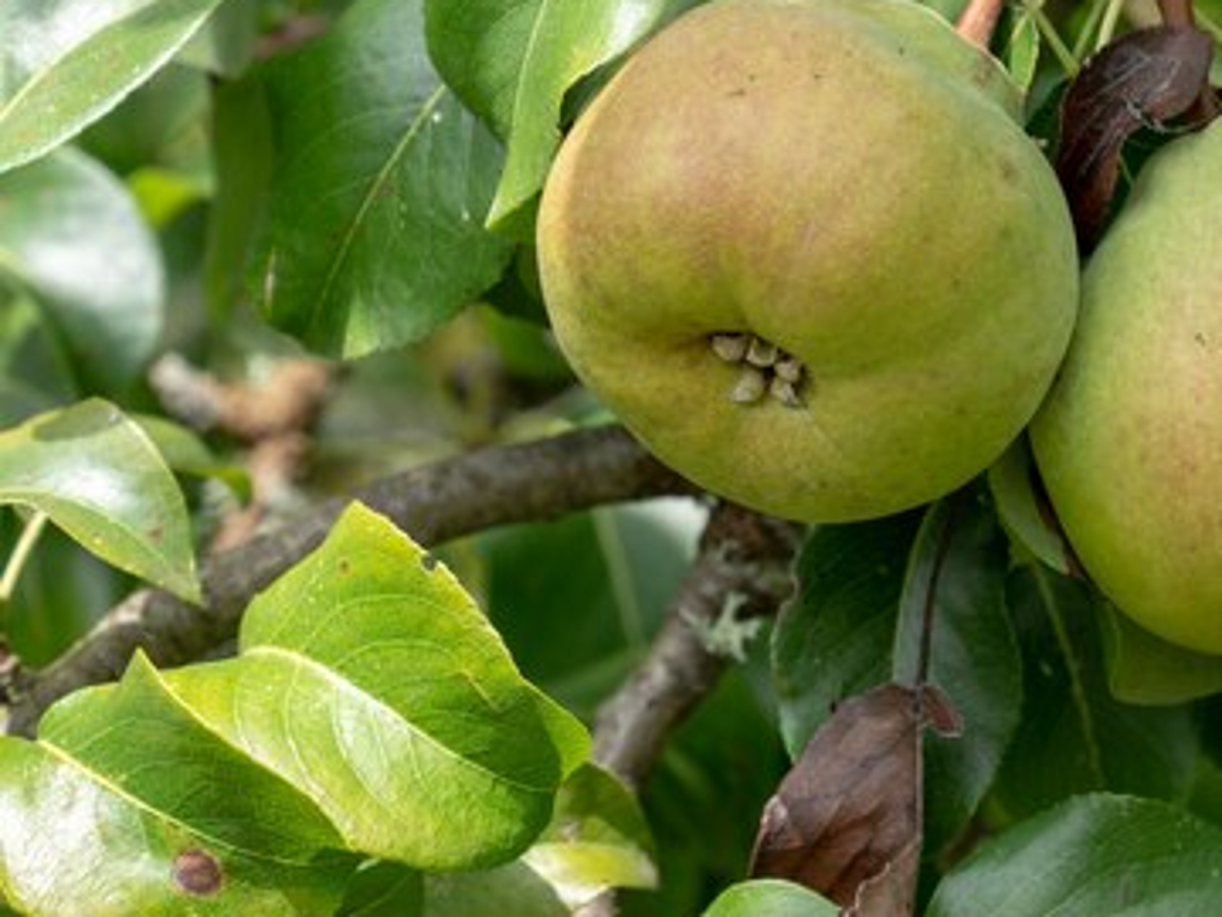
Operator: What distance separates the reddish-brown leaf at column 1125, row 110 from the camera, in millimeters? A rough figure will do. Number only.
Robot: 559
